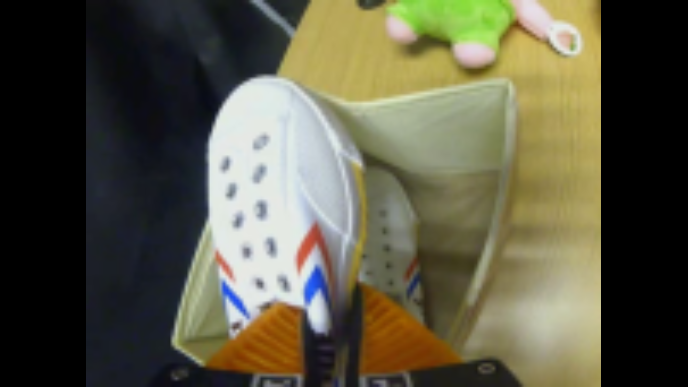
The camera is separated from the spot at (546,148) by 12 in.
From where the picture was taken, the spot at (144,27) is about 21 in away.
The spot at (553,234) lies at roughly 11 in from the camera.
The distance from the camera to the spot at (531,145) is 13 in.
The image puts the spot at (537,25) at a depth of 12 in.
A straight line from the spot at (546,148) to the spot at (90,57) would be 32 in long.
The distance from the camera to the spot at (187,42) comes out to 25 in.
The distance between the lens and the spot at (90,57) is 19 in.
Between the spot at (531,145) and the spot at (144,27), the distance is 31 in.
